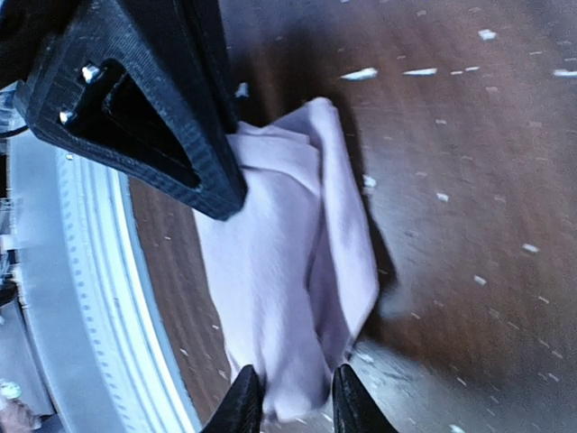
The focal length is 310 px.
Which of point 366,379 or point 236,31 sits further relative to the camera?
point 236,31

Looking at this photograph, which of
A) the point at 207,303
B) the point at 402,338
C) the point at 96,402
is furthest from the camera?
the point at 96,402

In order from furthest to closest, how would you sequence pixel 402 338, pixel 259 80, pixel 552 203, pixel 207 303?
pixel 207 303
pixel 259 80
pixel 402 338
pixel 552 203

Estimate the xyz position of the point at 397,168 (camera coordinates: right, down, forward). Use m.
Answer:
(0.036, -0.016, 0.100)

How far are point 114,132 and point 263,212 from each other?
0.189ft

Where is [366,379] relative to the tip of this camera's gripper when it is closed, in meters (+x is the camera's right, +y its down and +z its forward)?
(0.028, 0.011, 0.016)

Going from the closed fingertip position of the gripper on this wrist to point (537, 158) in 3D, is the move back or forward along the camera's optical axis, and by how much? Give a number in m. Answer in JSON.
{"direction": "back", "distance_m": 0.017}

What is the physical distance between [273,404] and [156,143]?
0.305 feet

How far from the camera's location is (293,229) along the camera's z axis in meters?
0.09

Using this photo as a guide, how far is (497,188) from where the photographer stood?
83 mm

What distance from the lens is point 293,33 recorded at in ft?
0.39

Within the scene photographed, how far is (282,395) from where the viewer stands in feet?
0.28

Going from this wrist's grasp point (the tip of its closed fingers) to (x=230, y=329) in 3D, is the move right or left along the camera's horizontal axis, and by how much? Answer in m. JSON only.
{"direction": "left", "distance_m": 0.022}

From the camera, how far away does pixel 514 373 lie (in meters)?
0.08

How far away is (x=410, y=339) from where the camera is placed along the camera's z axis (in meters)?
0.10

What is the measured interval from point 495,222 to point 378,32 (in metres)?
0.08

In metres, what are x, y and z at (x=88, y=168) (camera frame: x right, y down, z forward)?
(-0.171, -0.039, 0.217)

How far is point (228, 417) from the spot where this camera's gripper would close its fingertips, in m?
0.04

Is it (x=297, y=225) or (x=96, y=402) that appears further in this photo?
(x=96, y=402)

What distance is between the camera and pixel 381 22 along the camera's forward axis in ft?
0.32

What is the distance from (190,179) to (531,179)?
111 millimetres

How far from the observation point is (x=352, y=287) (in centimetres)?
9.9

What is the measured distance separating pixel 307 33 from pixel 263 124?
4.4cm

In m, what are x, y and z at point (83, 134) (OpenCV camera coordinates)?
(-0.068, -0.026, 0.081)

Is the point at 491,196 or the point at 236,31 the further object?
the point at 236,31

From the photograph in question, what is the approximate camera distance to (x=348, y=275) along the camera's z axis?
3.91 inches

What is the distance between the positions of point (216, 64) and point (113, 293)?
194 millimetres
